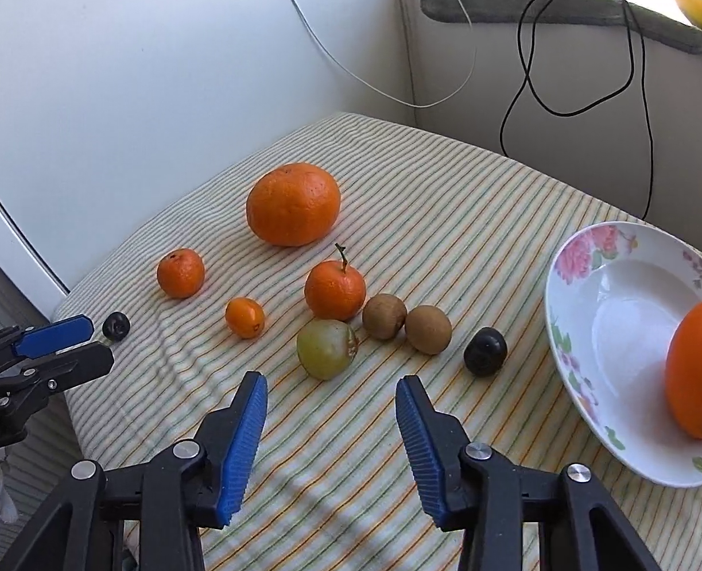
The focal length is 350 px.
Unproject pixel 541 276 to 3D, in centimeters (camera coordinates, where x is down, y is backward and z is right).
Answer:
(-0.7, -21.4, 12.9)

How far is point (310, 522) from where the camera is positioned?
137 mm

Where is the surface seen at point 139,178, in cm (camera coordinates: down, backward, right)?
(-11.9, -32.4, -22.8)

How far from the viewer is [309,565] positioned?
0.398 ft

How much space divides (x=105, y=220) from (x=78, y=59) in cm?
18.3

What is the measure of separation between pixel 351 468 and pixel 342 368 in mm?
52

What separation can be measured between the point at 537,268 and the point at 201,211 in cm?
31.2

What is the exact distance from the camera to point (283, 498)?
0.478 feet

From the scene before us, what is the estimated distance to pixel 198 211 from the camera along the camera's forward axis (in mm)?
336

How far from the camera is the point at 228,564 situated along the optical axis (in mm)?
122

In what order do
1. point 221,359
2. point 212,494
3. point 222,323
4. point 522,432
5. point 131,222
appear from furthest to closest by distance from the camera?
1. point 131,222
2. point 222,323
3. point 221,359
4. point 522,432
5. point 212,494

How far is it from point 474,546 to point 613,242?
22.2cm

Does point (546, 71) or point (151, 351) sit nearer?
point (151, 351)

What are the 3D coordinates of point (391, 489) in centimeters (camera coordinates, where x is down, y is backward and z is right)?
(9.4, -14.4, 2.0)

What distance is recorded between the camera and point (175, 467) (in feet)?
0.21

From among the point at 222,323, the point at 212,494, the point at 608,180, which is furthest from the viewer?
the point at 608,180

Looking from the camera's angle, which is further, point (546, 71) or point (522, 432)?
point (546, 71)

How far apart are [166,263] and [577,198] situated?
1.141 feet

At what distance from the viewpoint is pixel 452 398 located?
0.560 feet

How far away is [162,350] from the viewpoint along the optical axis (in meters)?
0.22

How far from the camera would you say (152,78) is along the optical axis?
10.93 inches

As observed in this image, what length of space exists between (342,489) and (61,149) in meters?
0.38
